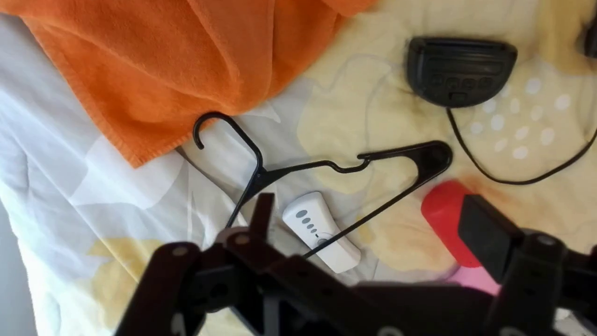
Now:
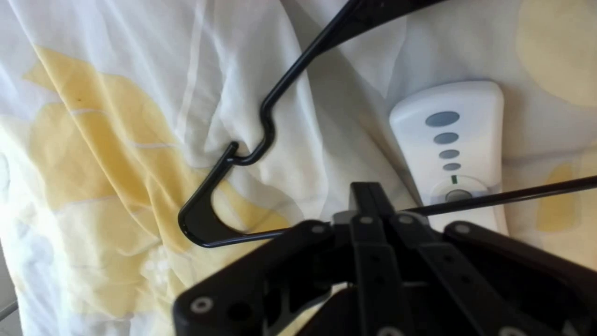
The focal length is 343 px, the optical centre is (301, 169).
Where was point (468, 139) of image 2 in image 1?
[314, 218]
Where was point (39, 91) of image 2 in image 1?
[97, 259]
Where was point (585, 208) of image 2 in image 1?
[374, 229]
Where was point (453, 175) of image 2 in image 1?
[315, 234]
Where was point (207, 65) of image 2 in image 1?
[196, 224]
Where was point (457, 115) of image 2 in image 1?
[306, 211]
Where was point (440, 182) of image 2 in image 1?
[312, 238]
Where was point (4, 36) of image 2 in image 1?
[75, 236]
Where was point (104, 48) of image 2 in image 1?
[140, 228]
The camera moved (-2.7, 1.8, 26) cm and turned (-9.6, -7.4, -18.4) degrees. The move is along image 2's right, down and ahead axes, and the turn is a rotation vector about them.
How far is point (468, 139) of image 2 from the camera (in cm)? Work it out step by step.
Same point in image 1: (314, 218)
Lens distortion: small
Without the rotation = (314, 218) rotated by (9.6, 7.4, 18.4) degrees = (351, 170)
Parallax in x = 351 - 468 = -117 px
Pixels from centre = 351 - 301 = 50 px
Depth = (focal length * move right - pixels from centre * move ahead) / parallax = (343 * (-2.7) - 50 * 26) / (-117) = (-926.1 - 1300) / (-117) = -2226.1 / (-117) = 19.0 cm
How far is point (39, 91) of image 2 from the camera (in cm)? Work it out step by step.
Same point in image 1: (97, 259)
Lens distortion: small
Without the rotation = (97, 259) rotated by (9.6, 7.4, 18.4) degrees = (147, 140)
Parallax in x = 147 - 39 = 108 px
Pixels from centre = 147 - 301 = -154 px
Depth = (focal length * move right - pixels from centre * move ahead) / parallax = (343 * (-2.7) - (-154) * 26) / 108 = (-926.1 - (-4004)) / 108 = 3077.9 / 108 = 28.5 cm
